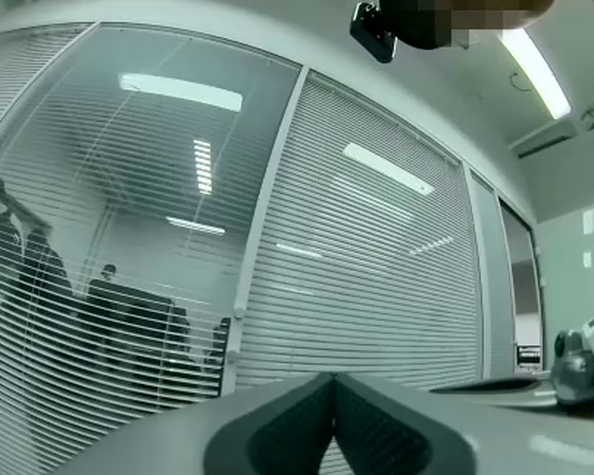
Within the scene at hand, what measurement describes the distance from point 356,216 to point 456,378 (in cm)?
75.8

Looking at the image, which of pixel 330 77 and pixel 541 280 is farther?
pixel 541 280

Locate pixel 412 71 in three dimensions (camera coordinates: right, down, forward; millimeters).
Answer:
(806, -1300, 1368)

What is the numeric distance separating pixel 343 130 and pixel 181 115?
0.60 m

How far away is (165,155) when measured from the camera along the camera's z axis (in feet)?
2.03

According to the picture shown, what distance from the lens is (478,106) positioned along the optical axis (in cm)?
151.6

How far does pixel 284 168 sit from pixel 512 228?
5.503ft

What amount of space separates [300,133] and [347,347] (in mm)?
744

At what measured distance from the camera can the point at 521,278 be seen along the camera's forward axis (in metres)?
1.05

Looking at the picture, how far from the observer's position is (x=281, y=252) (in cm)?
62.0

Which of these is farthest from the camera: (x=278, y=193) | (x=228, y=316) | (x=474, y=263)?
(x=474, y=263)

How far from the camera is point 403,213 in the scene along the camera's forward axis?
81.7 centimetres

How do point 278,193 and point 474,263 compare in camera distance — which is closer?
point 278,193

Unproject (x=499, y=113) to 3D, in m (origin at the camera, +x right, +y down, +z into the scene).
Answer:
(1.799, -1.251, 1.456)

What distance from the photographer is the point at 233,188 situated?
0.65 meters

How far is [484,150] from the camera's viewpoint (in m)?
1.31

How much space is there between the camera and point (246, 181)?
0.67 m
